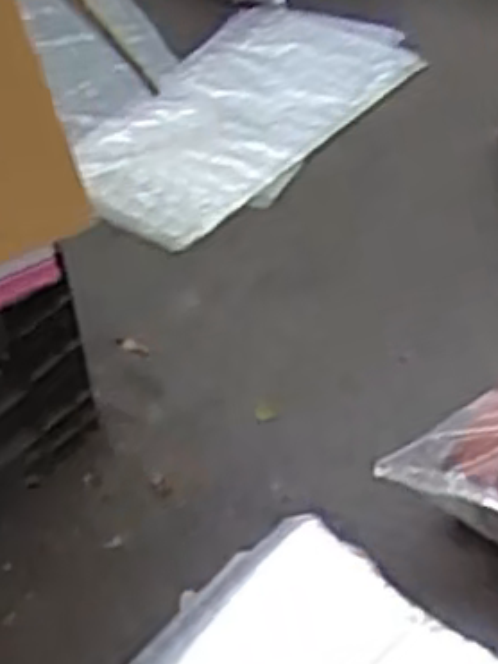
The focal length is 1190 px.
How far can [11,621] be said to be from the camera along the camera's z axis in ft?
2.974

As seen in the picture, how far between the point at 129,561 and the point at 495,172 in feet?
2.087

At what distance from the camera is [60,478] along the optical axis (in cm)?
103.9

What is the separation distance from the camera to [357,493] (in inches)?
40.38

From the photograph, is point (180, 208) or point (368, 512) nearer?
point (368, 512)

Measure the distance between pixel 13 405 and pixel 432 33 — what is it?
857 millimetres

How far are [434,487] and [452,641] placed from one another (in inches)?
4.45

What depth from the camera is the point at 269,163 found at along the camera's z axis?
4.549 ft

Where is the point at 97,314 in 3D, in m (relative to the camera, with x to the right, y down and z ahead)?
(-0.152, -0.018, 1.201)

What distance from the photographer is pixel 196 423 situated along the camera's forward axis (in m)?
1.097

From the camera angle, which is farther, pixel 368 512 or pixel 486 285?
pixel 486 285

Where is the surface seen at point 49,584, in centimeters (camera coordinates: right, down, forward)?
(-15.6, 19.7, 94.4)

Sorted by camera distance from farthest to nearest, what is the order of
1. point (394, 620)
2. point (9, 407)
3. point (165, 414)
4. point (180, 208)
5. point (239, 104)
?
1. point (239, 104)
2. point (180, 208)
3. point (165, 414)
4. point (9, 407)
5. point (394, 620)

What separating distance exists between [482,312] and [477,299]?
0.056ft

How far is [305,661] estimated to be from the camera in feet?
2.842

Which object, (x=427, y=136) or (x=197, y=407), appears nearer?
(x=197, y=407)

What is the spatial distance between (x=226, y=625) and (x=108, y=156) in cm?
70.6

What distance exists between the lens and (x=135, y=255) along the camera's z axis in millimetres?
1275

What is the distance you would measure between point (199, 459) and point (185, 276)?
250mm

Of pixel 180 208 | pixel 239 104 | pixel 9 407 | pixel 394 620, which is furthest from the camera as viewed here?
pixel 239 104

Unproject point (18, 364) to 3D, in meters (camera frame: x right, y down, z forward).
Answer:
(-0.189, 0.026, 0.987)

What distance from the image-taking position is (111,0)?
175.6 centimetres

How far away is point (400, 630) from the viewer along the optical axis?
2.908 feet
